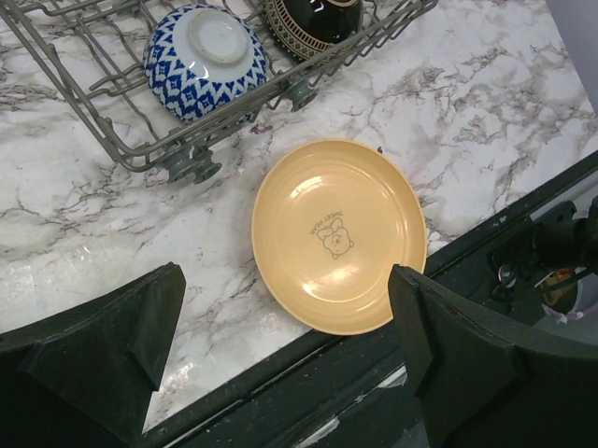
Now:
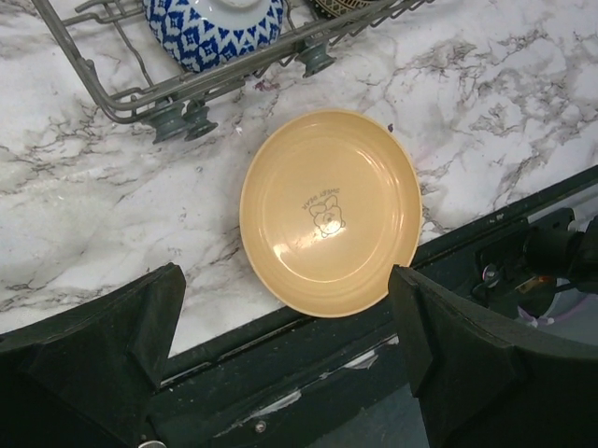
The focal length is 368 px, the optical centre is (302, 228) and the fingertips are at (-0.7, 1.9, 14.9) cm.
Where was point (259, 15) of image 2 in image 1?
[245, 67]
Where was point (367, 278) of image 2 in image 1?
[384, 292]
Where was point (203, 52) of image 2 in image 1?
[201, 105]
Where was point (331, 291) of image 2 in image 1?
[351, 309]
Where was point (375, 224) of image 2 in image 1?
[382, 240]
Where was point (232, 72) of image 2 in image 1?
[228, 115]
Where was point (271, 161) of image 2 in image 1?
[274, 194]
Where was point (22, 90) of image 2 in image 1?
[49, 161]
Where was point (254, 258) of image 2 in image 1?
[272, 286]
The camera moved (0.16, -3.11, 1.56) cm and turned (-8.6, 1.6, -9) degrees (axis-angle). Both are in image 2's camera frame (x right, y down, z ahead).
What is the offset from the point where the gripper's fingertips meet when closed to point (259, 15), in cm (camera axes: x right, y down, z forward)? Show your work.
Match in image 1: (245, 67)
Lens distortion: small
Corrected for the turn = (245, 67) rotated by (8.6, -1.6, 9) degrees = (262, -13)
Parallax in y = -13 - 15 = -28 px
Pixels from centre = -13 - 228 = -241 px
Depth = (focal length * move down - pixels from centre * move ahead) / parallax = (368 * (-3.11) - (-241) * 1.56) / (-28) = (-1144.48 - (-375.96)) / (-28) = -768.52 / (-28) = 27.4 cm
Right of the camera ≈ -3.2 cm
Down from the camera ≈ -16.1 cm
From the fingertips = (right, down, depth) - fingertips = (-3.2, -16.1, 27.4) - (-0.7, 1.9, 14.9) = (-2.5, -18.0, 12.5) cm
Between the fingers? no
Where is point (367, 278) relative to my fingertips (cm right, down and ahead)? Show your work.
Match in image 1: (384, 292)
Lens distortion: small
Corrected for the turn = (384, 292) rotated by (8.6, -1.6, 9) degrees = (366, 247)
Parallax in y = 247 - 278 = -31 px
Pixels from centre = 247 - 228 = 19 px
Depth = (focal length * move down - pixels from centre * move ahead) / parallax = (368 * (-3.11) - 19 * 1.56) / (-31) = (-1144.48 - 29.64) / (-31) = -1174.12 / (-31) = 37.9 cm
Right of the camera = (x - centre x) * depth / focal length = (367 - 302) * 37.9 / 368 = 6.7 cm
Down from the camera = (y - centre y) * depth / focal length = (278 - 228) * 37.9 / 368 = 5.1 cm
From the fingertips = (right, down, depth) - fingertips = (6.7, 5.1, 37.9) - (-0.7, 1.9, 14.9) = (7.4, 3.2, 23.0) cm
Between the fingers? no
